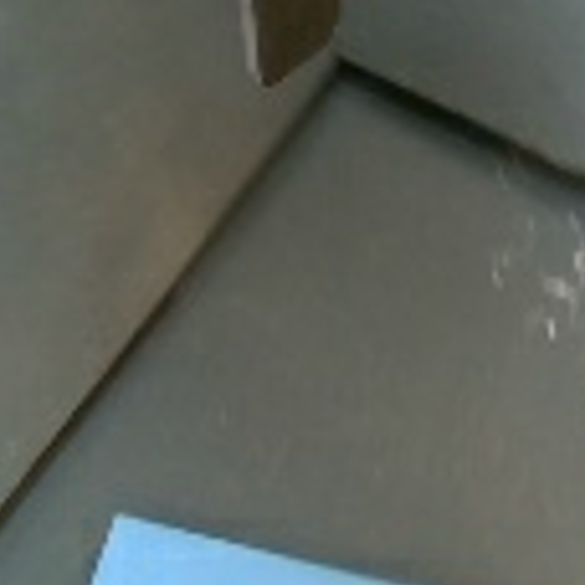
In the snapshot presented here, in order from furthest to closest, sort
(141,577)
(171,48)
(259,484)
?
(171,48) > (259,484) > (141,577)

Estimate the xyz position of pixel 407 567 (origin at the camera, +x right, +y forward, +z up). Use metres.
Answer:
(0.038, 0.258, -0.068)

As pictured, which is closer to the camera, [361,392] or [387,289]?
[361,392]

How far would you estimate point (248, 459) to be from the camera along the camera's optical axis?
0.941 feet

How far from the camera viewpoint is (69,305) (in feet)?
0.985

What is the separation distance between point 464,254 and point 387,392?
0.197 ft

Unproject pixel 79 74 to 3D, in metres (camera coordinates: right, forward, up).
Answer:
(-0.077, 0.311, 0.060)

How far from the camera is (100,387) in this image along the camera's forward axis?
1.019 feet

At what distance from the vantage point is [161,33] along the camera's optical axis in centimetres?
33.1

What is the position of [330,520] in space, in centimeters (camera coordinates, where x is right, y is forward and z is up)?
(1.3, 27.0, -5.8)

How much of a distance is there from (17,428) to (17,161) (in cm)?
7.0

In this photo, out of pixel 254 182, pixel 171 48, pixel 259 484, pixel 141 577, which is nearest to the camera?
pixel 141 577

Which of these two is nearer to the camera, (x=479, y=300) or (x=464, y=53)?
(x=479, y=300)

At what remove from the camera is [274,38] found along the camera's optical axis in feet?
0.592

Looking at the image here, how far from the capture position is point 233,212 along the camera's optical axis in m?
0.349

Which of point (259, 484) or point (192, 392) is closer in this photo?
point (259, 484)

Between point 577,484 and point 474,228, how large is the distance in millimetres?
97

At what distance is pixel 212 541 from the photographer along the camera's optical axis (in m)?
0.255

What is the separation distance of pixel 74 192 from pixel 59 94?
0.027 m

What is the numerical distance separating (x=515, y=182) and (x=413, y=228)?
0.049m

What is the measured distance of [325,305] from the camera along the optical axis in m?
0.317

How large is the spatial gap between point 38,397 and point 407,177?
0.163 metres

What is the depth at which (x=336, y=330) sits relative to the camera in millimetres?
310
